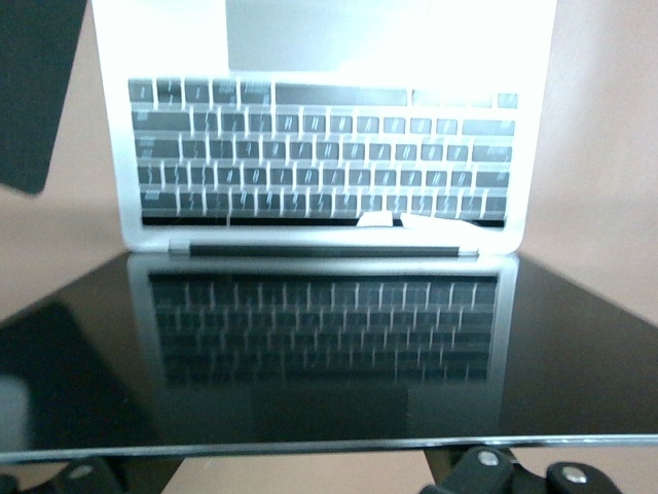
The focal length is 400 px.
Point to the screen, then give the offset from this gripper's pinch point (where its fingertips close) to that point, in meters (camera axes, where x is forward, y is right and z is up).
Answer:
[329,350], offset (0.007, 0.009, 0.020)

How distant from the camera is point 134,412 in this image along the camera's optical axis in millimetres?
131

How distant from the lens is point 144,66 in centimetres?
26.4

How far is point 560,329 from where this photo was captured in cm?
18.9

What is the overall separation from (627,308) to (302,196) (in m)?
0.285

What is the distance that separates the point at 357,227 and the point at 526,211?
0.431ft

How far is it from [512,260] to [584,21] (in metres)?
0.172

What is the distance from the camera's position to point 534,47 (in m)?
0.269

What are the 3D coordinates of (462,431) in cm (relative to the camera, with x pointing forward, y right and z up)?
(12.4, 4.1, -5.6)

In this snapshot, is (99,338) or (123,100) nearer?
(99,338)

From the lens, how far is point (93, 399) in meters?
0.136

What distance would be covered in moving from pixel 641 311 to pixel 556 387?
0.256 meters

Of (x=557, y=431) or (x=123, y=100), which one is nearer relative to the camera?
(x=557, y=431)

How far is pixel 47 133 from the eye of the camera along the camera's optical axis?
279mm

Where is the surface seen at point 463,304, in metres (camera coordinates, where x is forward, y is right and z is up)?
(0.218, 0.072, -0.029)

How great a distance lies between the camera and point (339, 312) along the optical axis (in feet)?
0.683

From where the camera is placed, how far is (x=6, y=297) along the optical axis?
12.15 inches

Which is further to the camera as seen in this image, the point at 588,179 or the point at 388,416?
the point at 588,179
